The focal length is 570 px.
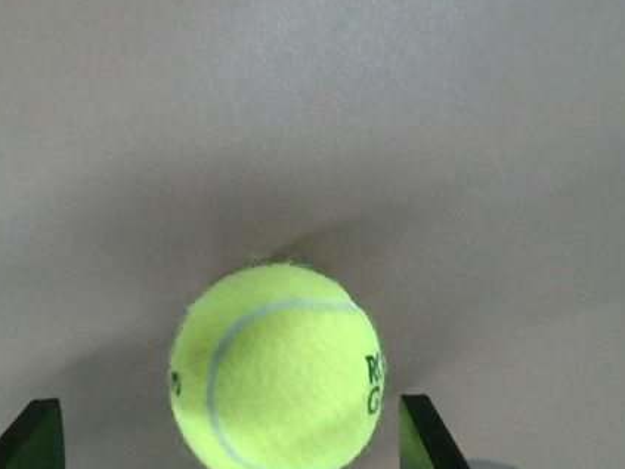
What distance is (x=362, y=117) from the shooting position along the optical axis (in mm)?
199

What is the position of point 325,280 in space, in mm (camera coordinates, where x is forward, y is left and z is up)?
(185, -4, -14)

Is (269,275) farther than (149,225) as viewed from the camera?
No

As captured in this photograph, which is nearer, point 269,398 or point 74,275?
point 269,398

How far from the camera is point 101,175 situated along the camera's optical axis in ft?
0.656

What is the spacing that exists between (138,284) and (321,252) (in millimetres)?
69

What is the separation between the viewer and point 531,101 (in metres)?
0.200

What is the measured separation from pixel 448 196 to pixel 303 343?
0.081m

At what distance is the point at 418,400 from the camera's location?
0.149 m

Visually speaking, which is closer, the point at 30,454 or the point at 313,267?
the point at 30,454

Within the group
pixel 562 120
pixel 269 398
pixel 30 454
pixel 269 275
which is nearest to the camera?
pixel 30 454

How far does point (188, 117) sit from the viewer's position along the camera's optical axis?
0.646 ft

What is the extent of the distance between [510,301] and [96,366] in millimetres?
156

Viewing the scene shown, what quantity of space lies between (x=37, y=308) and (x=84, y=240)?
0.107 feet

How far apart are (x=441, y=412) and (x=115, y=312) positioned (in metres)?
0.128

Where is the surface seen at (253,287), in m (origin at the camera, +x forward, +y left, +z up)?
(0.175, 0.018, -0.016)

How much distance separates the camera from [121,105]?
0.195 meters

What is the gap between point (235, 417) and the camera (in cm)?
15.7

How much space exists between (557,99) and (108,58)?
6.16 inches

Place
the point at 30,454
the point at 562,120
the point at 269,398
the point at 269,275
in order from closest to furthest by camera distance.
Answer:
the point at 30,454, the point at 269,398, the point at 269,275, the point at 562,120

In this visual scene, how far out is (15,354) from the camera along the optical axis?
213mm

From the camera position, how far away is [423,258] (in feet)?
0.691

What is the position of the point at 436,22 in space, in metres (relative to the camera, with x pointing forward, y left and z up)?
(0.194, -0.042, 0.072)
